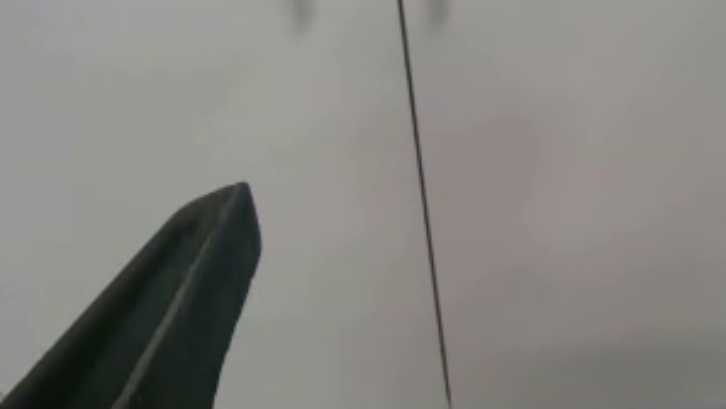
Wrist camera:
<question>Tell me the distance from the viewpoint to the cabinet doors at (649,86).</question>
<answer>Looks like 0.483 metres.</answer>
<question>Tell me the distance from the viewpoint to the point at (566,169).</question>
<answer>Looks like 0.531 metres.</answer>
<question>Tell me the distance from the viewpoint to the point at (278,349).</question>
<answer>Looks like 0.677 metres.</answer>
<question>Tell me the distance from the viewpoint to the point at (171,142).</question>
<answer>Looks like 0.550 metres.</answer>
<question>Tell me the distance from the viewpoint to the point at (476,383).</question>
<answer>Looks like 0.686 metres.</answer>
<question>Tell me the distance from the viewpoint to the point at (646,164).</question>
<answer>Looks like 0.521 metres.</answer>
